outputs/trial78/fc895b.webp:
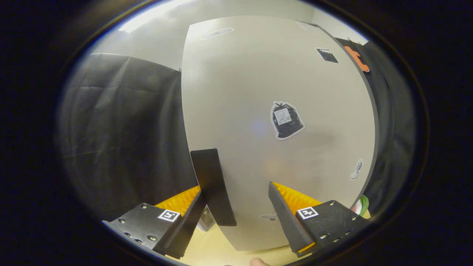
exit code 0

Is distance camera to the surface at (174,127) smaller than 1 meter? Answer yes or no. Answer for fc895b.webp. yes
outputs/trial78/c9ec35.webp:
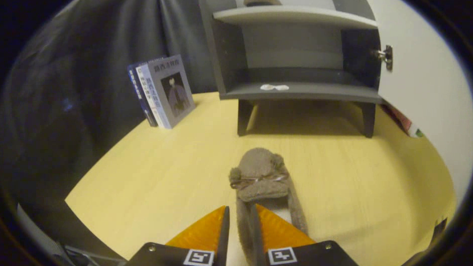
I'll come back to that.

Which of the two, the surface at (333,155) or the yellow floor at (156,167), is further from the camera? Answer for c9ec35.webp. the yellow floor at (156,167)
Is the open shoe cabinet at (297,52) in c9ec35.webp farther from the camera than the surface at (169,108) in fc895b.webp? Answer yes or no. no
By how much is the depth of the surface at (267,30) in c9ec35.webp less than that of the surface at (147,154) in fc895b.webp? 0.108 meters
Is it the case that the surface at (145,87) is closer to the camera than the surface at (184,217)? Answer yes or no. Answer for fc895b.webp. no
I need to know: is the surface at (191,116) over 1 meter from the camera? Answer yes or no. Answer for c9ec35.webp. no
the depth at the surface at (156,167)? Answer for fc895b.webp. 0.582 meters
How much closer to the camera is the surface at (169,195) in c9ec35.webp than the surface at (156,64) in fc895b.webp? 0.297 meters
